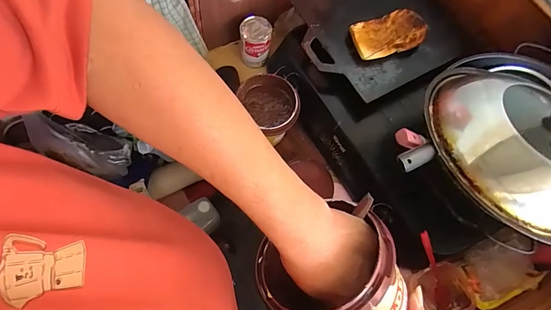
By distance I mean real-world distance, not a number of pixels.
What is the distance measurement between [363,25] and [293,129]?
25.8cm

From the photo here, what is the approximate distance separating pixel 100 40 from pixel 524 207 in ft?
1.933

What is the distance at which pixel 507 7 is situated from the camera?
727 mm

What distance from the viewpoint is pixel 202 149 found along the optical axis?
24.3 centimetres

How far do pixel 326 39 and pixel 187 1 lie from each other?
1.014 feet

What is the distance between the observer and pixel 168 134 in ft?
0.781

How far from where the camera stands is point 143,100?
0.223 meters

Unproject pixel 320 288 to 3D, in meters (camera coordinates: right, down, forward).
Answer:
(0.040, 0.120, 0.305)

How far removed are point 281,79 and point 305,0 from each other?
0.629 ft

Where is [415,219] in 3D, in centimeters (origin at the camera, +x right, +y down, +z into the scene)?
(28.2, 13.2, 70.8)

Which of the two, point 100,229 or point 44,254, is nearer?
point 44,254

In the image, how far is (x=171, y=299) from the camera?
26.6cm

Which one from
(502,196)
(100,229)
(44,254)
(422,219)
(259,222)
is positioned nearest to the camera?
(44,254)

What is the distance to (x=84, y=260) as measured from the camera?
209 millimetres

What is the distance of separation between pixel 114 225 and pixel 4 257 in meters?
0.088

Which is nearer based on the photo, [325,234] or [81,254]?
[81,254]

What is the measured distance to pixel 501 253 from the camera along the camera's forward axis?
62.5 cm

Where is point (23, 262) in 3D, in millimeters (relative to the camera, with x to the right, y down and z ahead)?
(-138, 59, 173)

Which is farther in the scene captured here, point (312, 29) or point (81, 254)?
point (312, 29)

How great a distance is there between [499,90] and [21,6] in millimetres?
615

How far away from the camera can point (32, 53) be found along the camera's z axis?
0.184 m

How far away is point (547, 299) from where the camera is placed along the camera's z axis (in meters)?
0.558

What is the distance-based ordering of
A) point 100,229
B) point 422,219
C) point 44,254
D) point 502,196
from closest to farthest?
point 44,254, point 100,229, point 502,196, point 422,219
